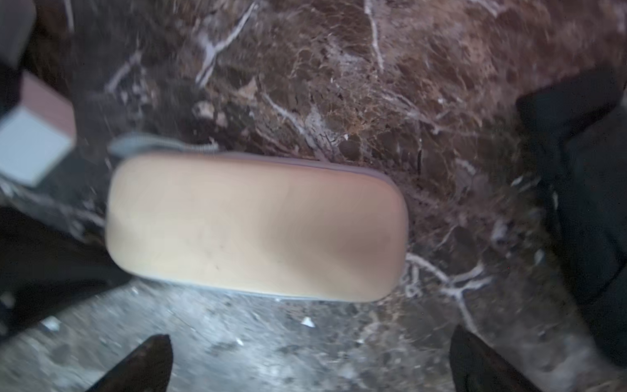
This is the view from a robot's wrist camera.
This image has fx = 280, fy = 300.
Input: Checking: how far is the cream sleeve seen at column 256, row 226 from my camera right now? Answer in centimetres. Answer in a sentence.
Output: From the viewpoint of this photo, the cream sleeve seen at column 256, row 226 is 15.5 cm away.
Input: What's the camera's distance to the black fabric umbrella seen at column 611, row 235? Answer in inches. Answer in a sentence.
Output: Relative to the camera, the black fabric umbrella seen at column 611, row 235 sits at a depth of 6.3 in.
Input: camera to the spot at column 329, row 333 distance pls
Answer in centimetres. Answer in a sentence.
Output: Looking through the camera, the spot at column 329, row 333 is about 20.0 cm away.
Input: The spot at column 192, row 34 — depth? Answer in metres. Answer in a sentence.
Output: The distance from the camera to the spot at column 192, row 34 is 0.207 m.
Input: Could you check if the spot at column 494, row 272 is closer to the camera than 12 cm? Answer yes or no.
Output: no
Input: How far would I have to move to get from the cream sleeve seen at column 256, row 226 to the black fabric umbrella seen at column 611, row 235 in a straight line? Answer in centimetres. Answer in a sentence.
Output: The direct distance between the cream sleeve seen at column 256, row 226 and the black fabric umbrella seen at column 611, row 235 works out to 19.6 cm.
